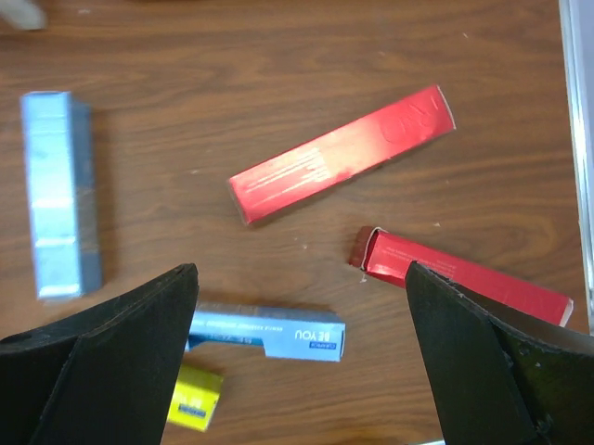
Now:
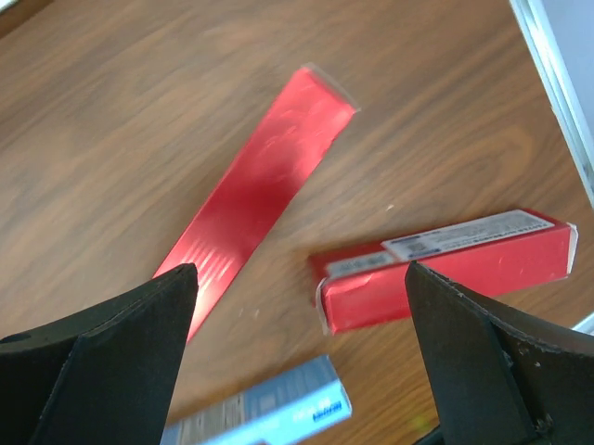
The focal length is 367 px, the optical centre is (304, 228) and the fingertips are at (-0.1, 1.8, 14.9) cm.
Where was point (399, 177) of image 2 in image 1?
[453, 207]
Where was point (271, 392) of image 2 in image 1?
[283, 312]
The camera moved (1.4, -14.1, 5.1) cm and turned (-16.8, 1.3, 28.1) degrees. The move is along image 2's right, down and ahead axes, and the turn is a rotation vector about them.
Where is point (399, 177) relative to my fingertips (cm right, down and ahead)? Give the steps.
Same point in image 1: (453, 207)
Lens distortion: small
Without the rotation = (453, 207) rotated by (16.8, -1.3, -28.1) degrees = (400, 25)
Shift in y = 25 − 177 = -152 px
Pixels from centre = 25 − 228 = -203 px
Depth = (focal length × move down − pixels from centre × move ahead) ÷ shift = (367 × (-14.1) − (-203) × 5.1) ÷ (-152) = (-5174.7 − (-1035.3)) ÷ (-152) = -4139.4 ÷ (-152) = 27.2 cm
Right of the camera = (x − centre x) × depth ÷ focal length = (399 − 304) × 27.2 ÷ 367 = 7.0 cm
Down from the camera = (y − centre y) × depth ÷ focal length = (177 − 228) × 27.2 ÷ 367 = -3.8 cm
From the fingertips = (right, down, depth) − fingertips = (7.0, -3.8, 27.2) − (-0.1, 1.8, 14.9) = (7.1, -5.6, 12.3) cm
Between the fingers? no
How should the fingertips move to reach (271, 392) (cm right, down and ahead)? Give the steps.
Same point in image 1: (283, 312)
Lens distortion: small
Without the rotation = (283, 312) rotated by (16.8, -1.3, -28.1) degrees = (291, 209)
Shift in y = 209 − 392 = -183 px
Pixels from centre = 209 − 228 = -19 px
Depth = (focal length × move down − pixels from centre × move ahead) ÷ shift = (367 × (-14.1) − (-19) × 5.1) ÷ (-183) = (-5174.7 − (-96.9)) ÷ (-183) = -5077.8 ÷ (-183) = 27.7 cm
Right of the camera = (x − centre x) × depth ÷ focal length = (271 − 304) × 27.7 ÷ 367 = -2.5 cm
Down from the camera = (y − centre y) × depth ÷ focal length = (392 − 228) × 27.7 ÷ 367 = 12.4 cm
From the fingertips = (right, down, depth) − fingertips = (-2.5, 12.4, 27.7) − (-0.1, 1.8, 14.9) = (-2.4, 10.6, 12.8) cm
Between the fingers? no
